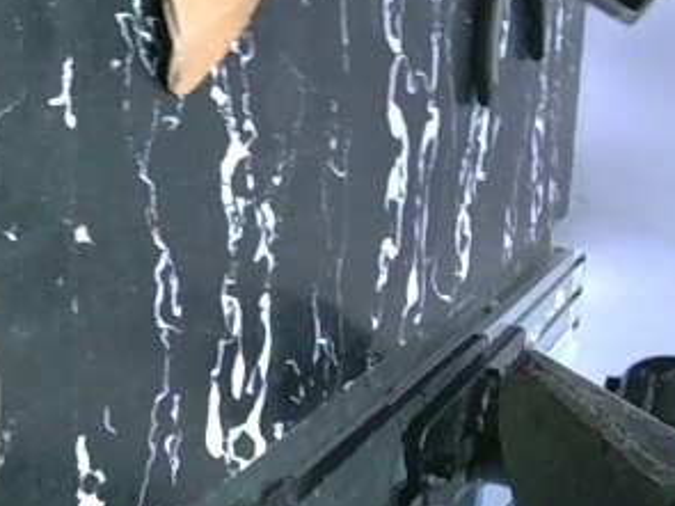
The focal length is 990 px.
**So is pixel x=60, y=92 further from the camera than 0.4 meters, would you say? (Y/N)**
N.

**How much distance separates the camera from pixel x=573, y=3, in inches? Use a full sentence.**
The range from the camera to pixel x=573, y=3 is 28 inches.

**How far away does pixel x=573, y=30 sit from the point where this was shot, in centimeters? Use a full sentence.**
Pixel x=573, y=30 appears at a camera distance of 72 centimeters.

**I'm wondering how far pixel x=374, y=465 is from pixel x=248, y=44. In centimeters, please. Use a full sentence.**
Between pixel x=248, y=44 and pixel x=374, y=465, the distance is 23 centimeters.

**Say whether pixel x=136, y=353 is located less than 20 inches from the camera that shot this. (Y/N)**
Y.

